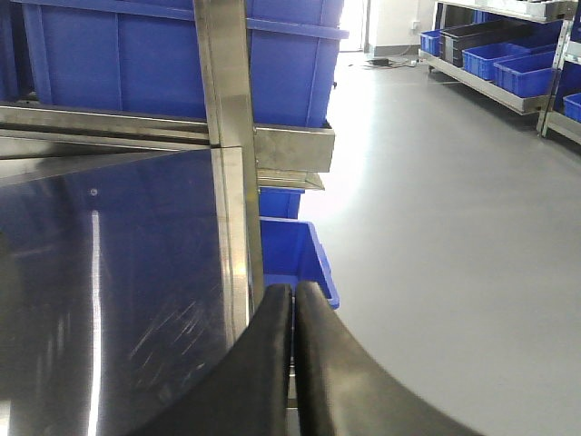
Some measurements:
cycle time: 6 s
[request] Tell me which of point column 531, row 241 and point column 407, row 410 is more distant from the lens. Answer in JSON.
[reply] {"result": "point column 531, row 241"}
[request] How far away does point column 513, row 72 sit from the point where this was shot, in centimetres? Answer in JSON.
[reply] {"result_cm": 278}
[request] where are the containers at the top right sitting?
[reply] They're on the metal shelves of a rack.
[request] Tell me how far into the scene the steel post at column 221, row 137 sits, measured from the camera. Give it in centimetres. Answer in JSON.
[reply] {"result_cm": 65}
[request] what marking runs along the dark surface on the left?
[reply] a pale vertical streak
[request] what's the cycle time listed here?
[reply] The cycle time is 6 s.
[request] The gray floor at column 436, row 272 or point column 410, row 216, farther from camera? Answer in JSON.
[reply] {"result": "point column 410, row 216"}
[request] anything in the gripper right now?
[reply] nothing visible
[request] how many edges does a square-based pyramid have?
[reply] A square-based pyramid has 8 edges.
